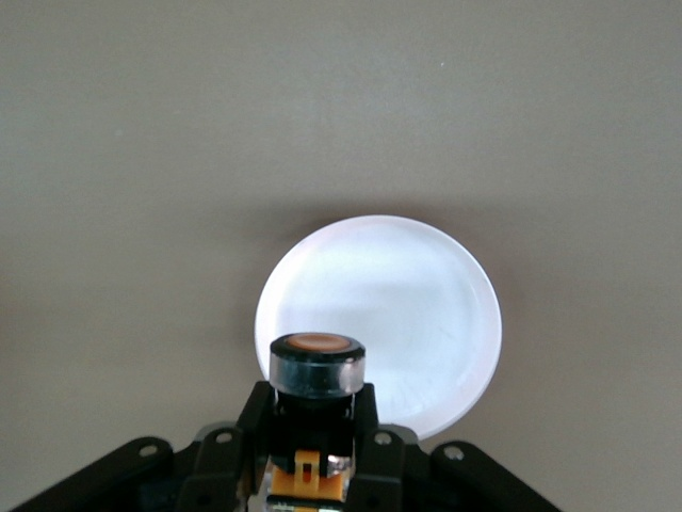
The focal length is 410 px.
camera to the spot at pixel [212, 129] distance pls
In inches, please. Round it. Digits only.
12
Between the switch at [314, 368] and the spot at pixel [86, 310], which is nearer the lens?
switch at [314, 368]
Figure out whether the spot at pixel [115, 160] or the spot at pixel [25, 408] is nearer the camera.
spot at pixel [115, 160]
How far from the spot at pixel [115, 160] is the switch at [314, 368]? In inches, please. Round it. Digits only.
10
Which would the camera see as farther away: the spot at pixel [80, 325] or the spot at pixel [556, 114]?
spot at pixel [80, 325]
What's the distance from my viewpoint to the plate at [416, 310]? In inches, please. Round it. Digits only.
13
From this vantage point, how far off is the spot at pixel [296, 204]? In inches, please. Round it. Digits only.
12
